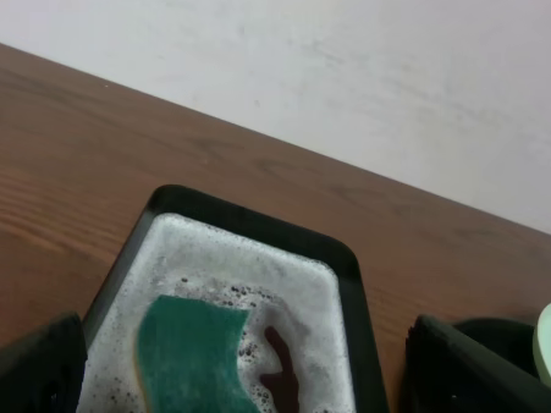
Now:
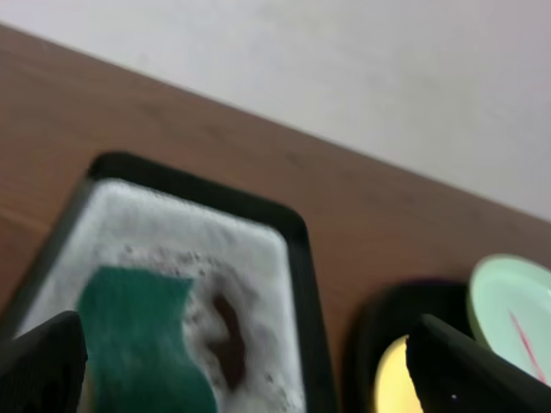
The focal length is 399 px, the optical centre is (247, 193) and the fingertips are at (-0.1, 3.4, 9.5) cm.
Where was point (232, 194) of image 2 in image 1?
[284, 229]
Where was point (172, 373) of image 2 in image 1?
[227, 405]
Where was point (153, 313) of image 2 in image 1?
[208, 344]
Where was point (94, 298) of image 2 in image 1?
[154, 328]
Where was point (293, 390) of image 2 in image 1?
out of view
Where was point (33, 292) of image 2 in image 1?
[98, 320]
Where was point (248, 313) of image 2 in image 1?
[300, 348]
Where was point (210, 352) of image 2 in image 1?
[263, 386]
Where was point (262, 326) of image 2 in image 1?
[314, 363]
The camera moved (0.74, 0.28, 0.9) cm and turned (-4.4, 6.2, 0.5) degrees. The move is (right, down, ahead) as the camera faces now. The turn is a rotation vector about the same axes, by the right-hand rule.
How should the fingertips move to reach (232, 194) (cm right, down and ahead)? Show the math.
Match in image 1: (284, 229)
Lens distortion: small
Corrected for the turn = (284, 229) rotated by (4.4, -6.2, -0.5) degrees = (241, 198)
Parallax in x = 241 − 232 = 9 px, too small to triangulate
Depth by eye ≈ 35.5 cm
Right of the camera = (x − centre x) × depth / focal length = (232 − 247) × 35.5 / 399 = -1.3 cm
Down from the camera = (y − centre y) × depth / focal length = (194 − 193) × 35.5 / 399 = 0.1 cm
Offset = (right, down, depth) − fingertips = (-1.3, 0.1, 35.5) − (-0.1, 3.4, 9.5) = (-1.2, -3.3, 26.0) cm
If I closed now, would that point be between the fingertips? no
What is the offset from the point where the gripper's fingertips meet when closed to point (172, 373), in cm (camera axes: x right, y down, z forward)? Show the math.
Match in image 1: (227, 405)
Lens distortion: small, but there's too little parallax to triangulate reliably
Depth by eye ≈ 21.5 cm
Right of the camera = (x − centre x) × depth / focal length = (172 − 247) × 21.5 / 399 = -4.0 cm
Down from the camera = (y − centre y) × depth / focal length = (373 − 193) × 21.5 / 399 = 9.7 cm
Offset = (right, down, depth) − fingertips = (-4.0, 9.7, 21.5) − (-0.1, 3.4, 9.5) = (-3.9, 6.3, 12.0) cm
If I closed now, would that point be between the fingertips? no
